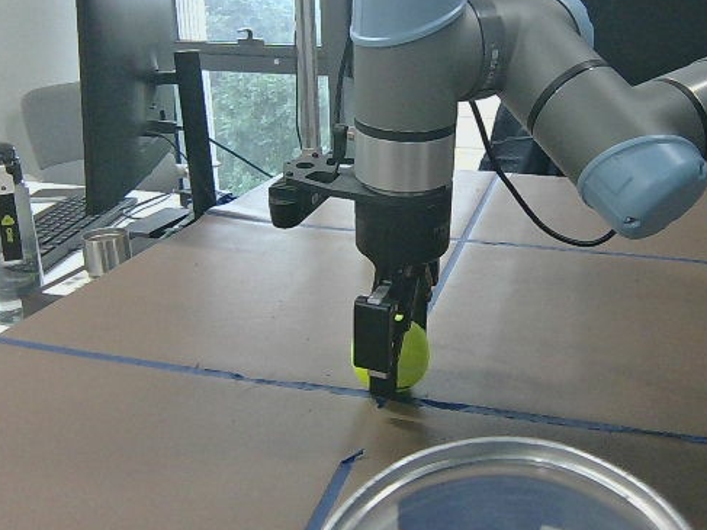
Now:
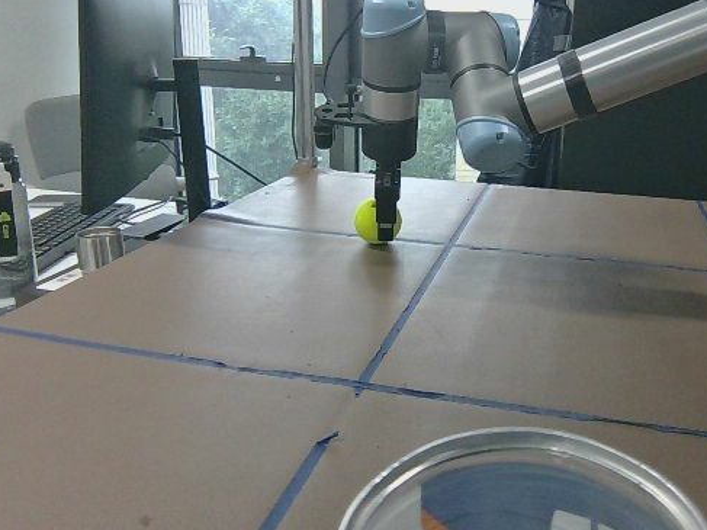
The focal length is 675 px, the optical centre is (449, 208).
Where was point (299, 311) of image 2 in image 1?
[314, 316]
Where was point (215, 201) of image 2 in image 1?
[220, 194]
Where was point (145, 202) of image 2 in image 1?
[148, 195]
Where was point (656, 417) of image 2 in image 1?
[686, 427]
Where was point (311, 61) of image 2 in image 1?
[313, 46]
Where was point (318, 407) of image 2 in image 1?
[340, 422]
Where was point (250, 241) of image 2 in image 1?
[259, 239]
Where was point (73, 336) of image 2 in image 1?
[84, 347]
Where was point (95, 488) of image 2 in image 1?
[117, 517]
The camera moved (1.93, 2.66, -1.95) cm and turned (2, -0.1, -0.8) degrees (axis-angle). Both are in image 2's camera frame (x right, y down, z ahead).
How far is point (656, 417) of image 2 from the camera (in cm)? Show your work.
In image 1: (686, 427)
Lens distortion: small
Without the rotation = (686, 427) rotated by (-2, 0.1, 0.8) degrees = (687, 457)
Parallax in y = 457 - 417 = 40 px
Pixels from centre = 457 - 208 = 249 px
Depth = (focal length * move down - pixels from centre * move ahead) / parallax = (675 * 2.66 - 249 * (-1.95)) / 40 = (1795.5 - (-485.55)) / 40 = 2281.05 / 40 = 57.0 cm
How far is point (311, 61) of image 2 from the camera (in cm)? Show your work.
In image 1: (313, 46)
Lens distortion: small
Without the rotation = (313, 46) rotated by (-2, 0.1, 0.8) degrees = (317, 69)
Parallax in y = 69 - 61 = 8 px, too small to triangulate
Depth ~ 133.6 cm
